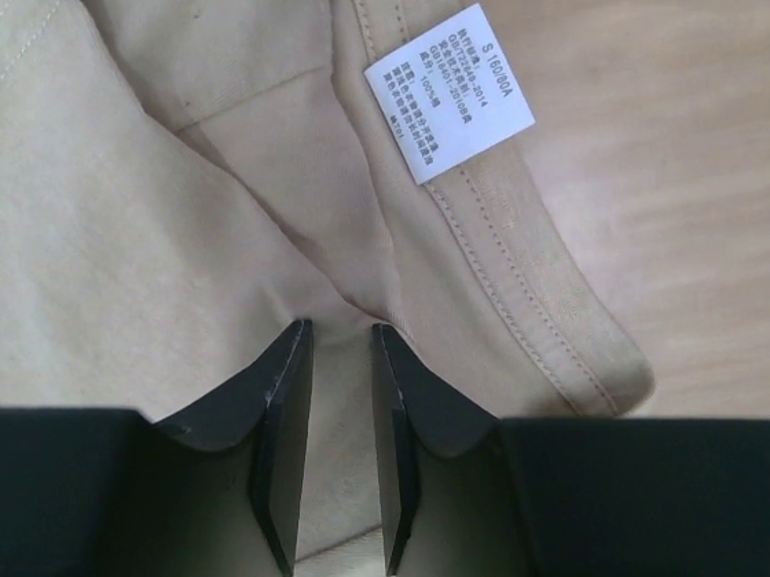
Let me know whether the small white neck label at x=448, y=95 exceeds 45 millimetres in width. no
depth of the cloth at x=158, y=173 It's 14.0 centimetres away.
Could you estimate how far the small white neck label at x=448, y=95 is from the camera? Somewhere near 13.1 centimetres.
